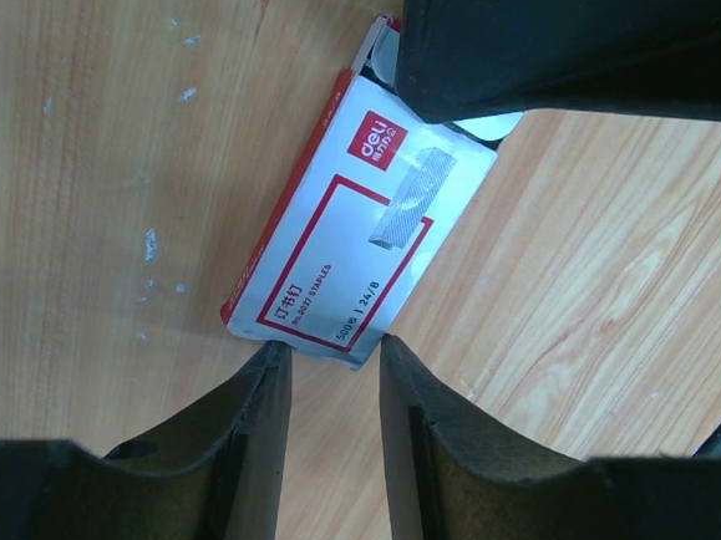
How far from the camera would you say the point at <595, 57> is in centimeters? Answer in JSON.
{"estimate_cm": 7.6}
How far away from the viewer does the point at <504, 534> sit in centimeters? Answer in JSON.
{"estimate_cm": 4.7}
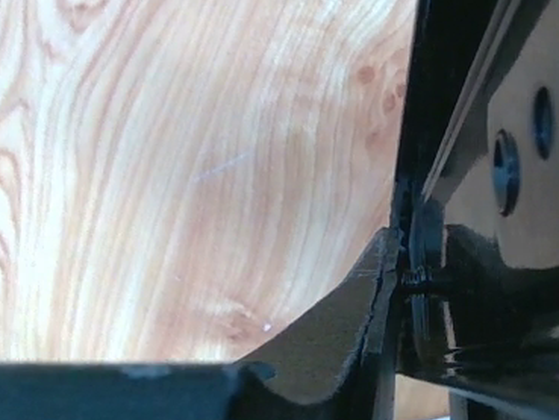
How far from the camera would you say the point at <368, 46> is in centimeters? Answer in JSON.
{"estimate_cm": 18.8}
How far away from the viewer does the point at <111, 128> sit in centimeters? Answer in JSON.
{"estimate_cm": 22.4}
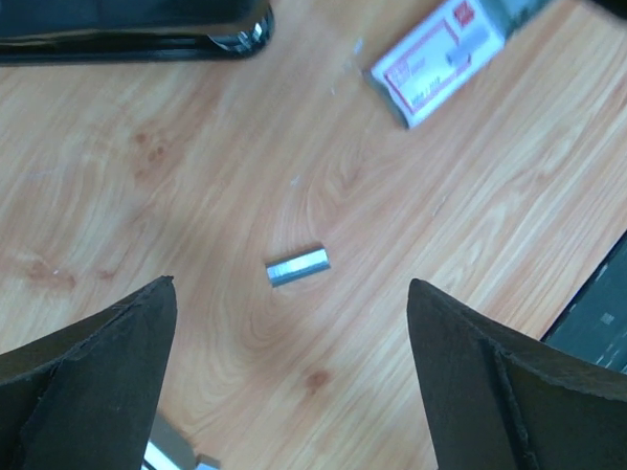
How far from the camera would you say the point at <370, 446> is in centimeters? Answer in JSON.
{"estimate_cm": 30.3}
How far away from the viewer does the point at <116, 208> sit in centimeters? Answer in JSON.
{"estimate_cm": 24.0}
